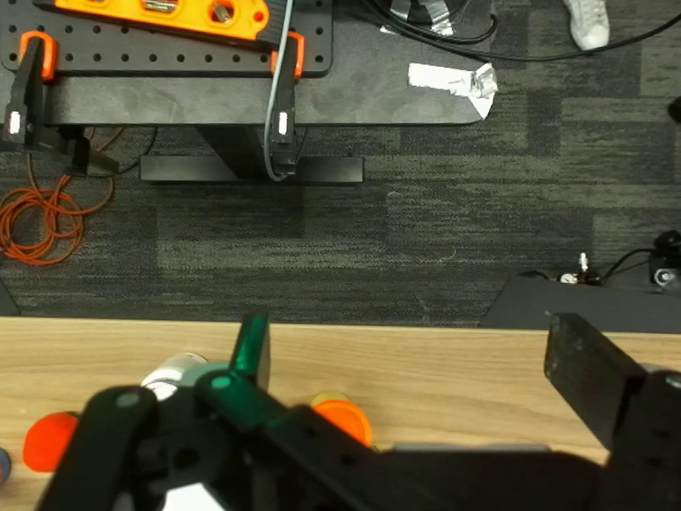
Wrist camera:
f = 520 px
**At what distance from the camera does the spot at pixel [243, 297] appear (metres)?**
1.48

**the depth at the spot at pixel [241, 239] (metres)?**
1.48

**How far away from the viewer does the spot at pixel [539, 44] sit (metres)?**
1.53

**From this vantage point, how far off is the spot at pixel [645, 134] (metres)?**
1.56

